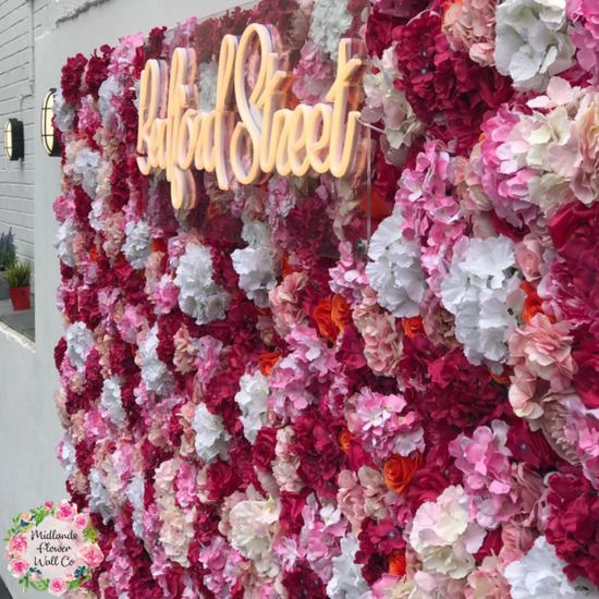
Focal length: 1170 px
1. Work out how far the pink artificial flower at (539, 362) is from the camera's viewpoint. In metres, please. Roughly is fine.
Looks like 1.8m.
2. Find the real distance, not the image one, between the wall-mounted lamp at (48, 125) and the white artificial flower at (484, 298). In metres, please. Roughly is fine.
Estimated: 2.8m.
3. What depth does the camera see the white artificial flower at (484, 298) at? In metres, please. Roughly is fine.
It's about 1.9m away.
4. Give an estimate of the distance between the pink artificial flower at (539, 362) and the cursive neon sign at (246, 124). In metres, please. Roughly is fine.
Around 1.0m, point to point.
